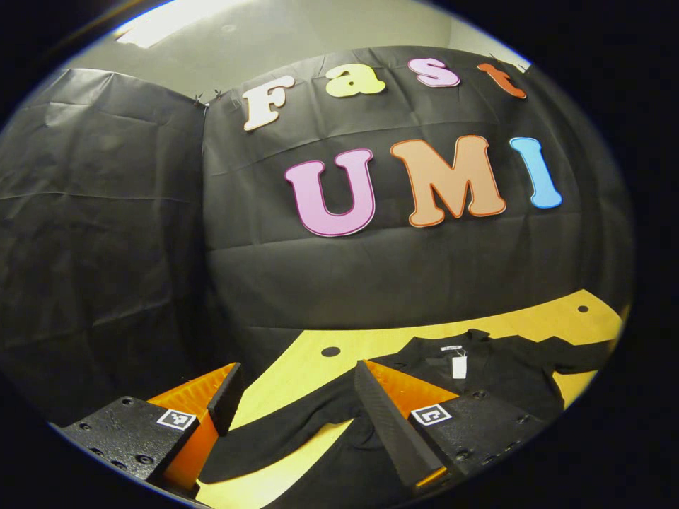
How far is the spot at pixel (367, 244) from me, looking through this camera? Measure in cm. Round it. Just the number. 67
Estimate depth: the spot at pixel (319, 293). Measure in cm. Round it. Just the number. 72
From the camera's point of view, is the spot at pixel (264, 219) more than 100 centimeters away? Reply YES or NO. NO
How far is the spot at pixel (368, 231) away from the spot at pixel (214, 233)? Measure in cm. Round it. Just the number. 60
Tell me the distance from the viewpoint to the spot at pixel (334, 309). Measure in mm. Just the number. 711
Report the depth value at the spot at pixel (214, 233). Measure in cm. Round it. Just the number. 80
